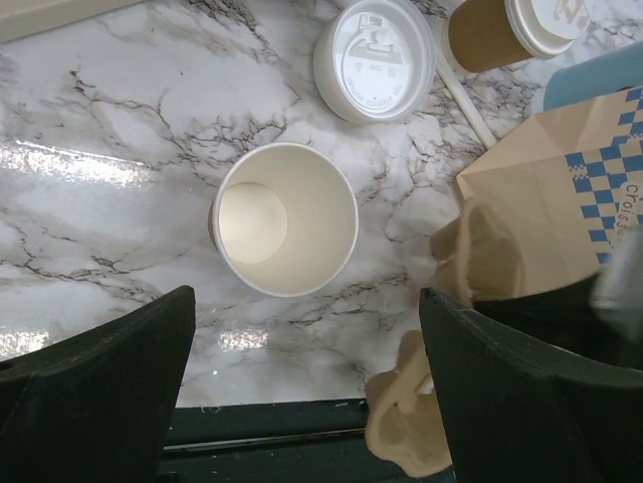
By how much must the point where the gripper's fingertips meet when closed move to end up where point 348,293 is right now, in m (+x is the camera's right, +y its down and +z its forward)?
(0.028, 0.023, 0.199)

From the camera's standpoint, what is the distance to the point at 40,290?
24.7 cm

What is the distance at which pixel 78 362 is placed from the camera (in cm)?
7.9

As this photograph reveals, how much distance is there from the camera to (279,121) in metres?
0.32

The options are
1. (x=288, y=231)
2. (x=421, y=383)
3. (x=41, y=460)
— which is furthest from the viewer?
(x=288, y=231)

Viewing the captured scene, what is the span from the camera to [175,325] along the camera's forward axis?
12.8 cm

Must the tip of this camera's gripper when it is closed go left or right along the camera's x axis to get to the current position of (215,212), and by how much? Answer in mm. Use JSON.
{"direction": "left", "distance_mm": 50}

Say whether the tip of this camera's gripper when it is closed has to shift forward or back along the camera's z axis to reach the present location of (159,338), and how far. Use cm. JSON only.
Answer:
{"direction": "back", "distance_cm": 3.4}

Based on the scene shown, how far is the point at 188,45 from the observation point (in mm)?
281

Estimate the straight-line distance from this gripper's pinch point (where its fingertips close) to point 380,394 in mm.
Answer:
133

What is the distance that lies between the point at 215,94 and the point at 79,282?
162mm

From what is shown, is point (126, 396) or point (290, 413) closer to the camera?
point (126, 396)

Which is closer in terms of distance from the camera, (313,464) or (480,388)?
(480,388)

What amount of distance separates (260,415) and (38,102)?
0.885 feet

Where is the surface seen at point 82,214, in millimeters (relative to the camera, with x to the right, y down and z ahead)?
(-158, -21, 256)

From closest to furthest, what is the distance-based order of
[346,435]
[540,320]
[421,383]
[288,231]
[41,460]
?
[41,460]
[540,320]
[421,383]
[288,231]
[346,435]

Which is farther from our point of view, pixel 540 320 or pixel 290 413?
pixel 290 413

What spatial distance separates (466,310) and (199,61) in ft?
0.87

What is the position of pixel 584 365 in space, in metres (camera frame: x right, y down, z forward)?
(0.050, 0.023, 0.075)

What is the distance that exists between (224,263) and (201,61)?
0.15 metres

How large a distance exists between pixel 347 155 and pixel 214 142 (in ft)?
0.37

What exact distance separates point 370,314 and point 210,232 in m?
0.16

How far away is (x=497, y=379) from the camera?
0.08 metres

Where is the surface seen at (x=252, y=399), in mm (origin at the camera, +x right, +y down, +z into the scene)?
(-57, 122, 312)

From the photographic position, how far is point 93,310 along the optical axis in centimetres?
26.0

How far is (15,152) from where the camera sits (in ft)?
0.78

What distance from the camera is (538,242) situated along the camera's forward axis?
361mm
